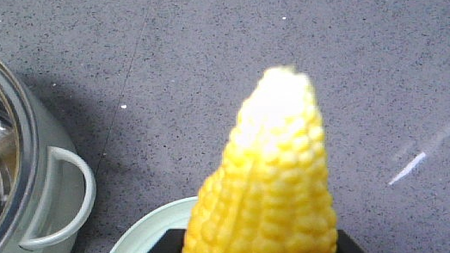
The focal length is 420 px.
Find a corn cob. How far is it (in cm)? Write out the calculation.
Location: (261, 236)
Endpoints: (191, 217), (335, 228)
Size in the image = √((335 - 191)² + (228 - 217)²) = 144 px
Physical size ≈ 3.4 cm
Distance = focal length · physical size / size in the image = 420 · 3.4 / 144 = 9.9 cm
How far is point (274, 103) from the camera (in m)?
0.096
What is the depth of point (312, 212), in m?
0.095
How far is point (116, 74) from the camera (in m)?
0.469
